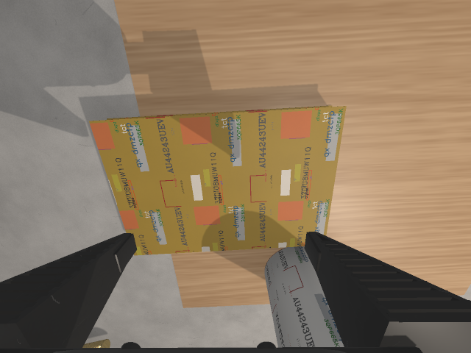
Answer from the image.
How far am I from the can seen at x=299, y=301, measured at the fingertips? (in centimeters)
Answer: 9.7
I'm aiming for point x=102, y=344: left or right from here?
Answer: left
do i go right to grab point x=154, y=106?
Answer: no
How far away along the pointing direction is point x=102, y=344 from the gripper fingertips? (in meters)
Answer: 0.065
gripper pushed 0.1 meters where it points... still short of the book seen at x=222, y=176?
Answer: no
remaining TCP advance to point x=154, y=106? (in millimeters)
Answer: 73
